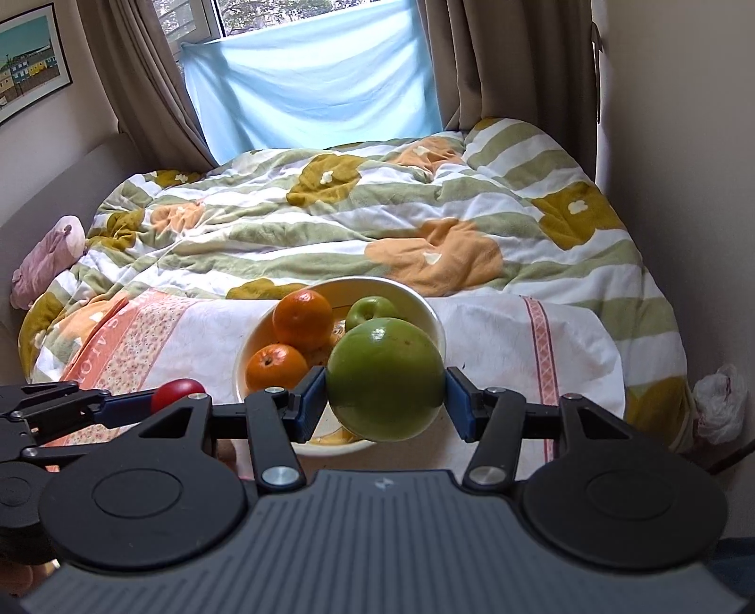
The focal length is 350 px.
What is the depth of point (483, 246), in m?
0.69
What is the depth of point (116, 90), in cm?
116.7
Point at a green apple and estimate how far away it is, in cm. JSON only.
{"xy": [383, 374], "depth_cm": 11.8}
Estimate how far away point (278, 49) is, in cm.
123.6
